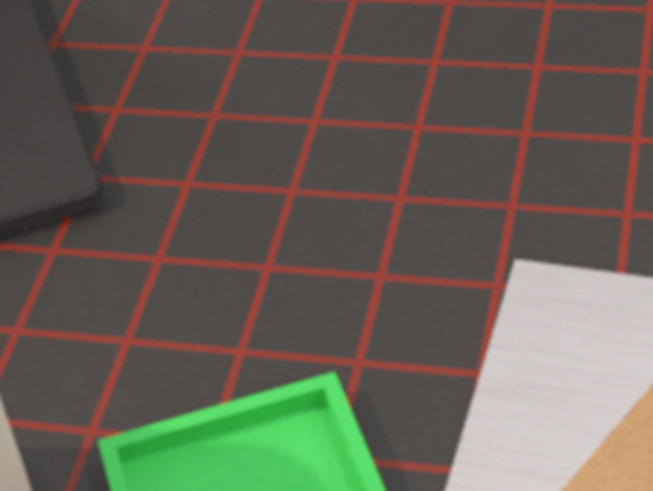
Point x=651, y=462 or the tray @ x=242, y=483, which one's closer?
Closer: point x=651, y=462
Point x=7, y=171 or point x=88, y=466, which one's closer?
Closer: point x=88, y=466
distance camera point x=397, y=284
0.698 m, roughly.
